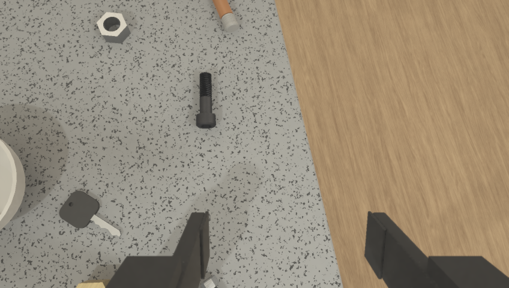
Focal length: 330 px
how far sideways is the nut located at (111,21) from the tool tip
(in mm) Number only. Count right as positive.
-158
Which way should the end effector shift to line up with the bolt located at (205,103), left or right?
left
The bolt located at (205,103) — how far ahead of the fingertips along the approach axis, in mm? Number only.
175
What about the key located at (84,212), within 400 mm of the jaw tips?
yes
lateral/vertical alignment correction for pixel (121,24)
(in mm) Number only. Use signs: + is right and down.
(-145, -118)
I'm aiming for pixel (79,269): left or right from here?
left
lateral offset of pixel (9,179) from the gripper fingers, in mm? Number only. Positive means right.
-231
